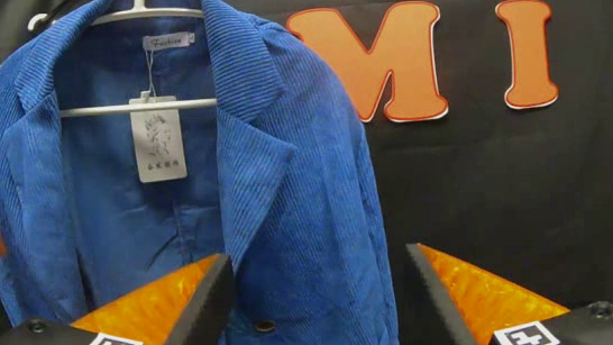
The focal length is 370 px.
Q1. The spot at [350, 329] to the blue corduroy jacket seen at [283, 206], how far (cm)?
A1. 18.6 centimetres

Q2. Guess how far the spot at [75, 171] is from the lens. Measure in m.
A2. 0.319 metres

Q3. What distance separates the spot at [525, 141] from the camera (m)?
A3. 0.849 metres

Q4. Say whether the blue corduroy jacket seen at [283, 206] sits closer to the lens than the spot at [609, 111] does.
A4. Yes

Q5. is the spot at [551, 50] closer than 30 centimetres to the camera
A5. No

